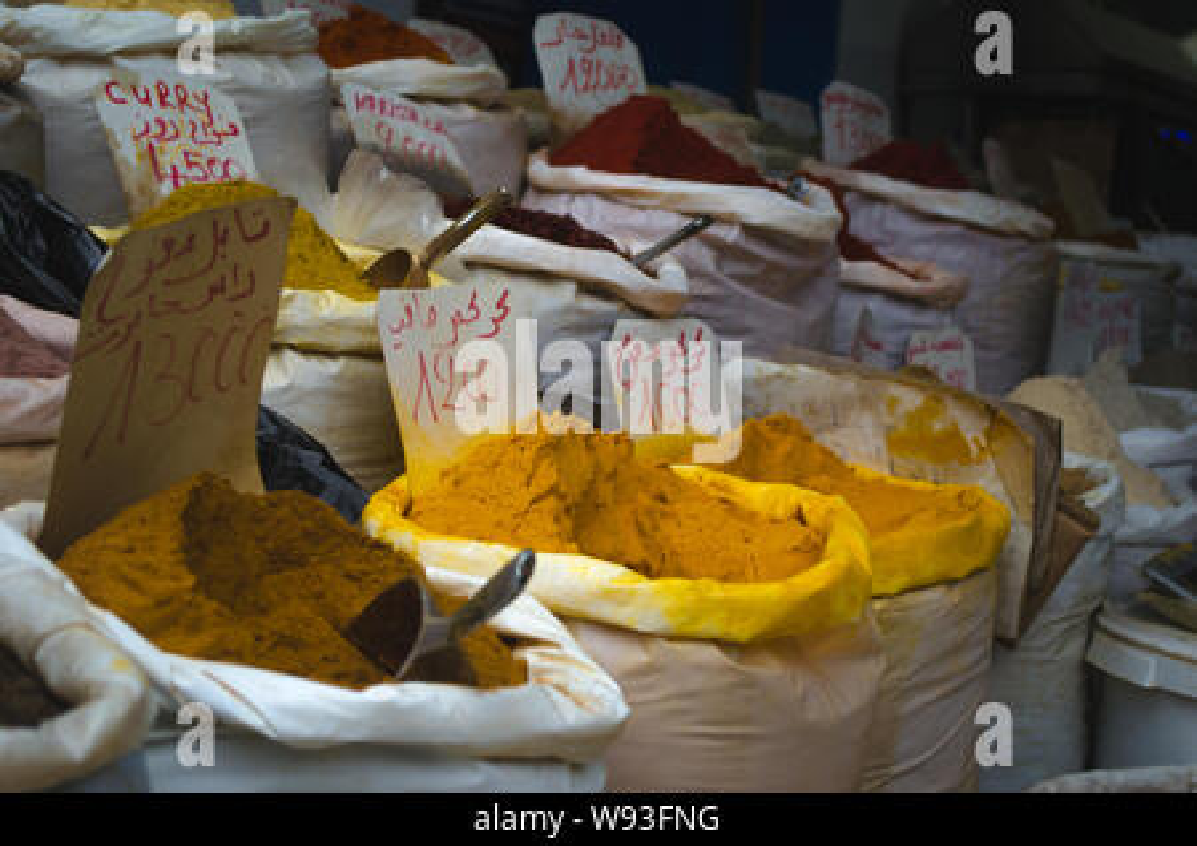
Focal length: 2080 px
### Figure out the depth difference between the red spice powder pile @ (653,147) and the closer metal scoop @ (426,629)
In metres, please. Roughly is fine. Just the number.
1.5

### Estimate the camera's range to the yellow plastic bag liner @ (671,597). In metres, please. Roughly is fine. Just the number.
1.7

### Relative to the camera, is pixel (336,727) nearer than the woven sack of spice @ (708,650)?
Yes

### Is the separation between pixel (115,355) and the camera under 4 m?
Yes

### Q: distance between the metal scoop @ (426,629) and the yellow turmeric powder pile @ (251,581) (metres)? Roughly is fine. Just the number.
0.2

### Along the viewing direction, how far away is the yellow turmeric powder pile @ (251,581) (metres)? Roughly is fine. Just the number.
1.6

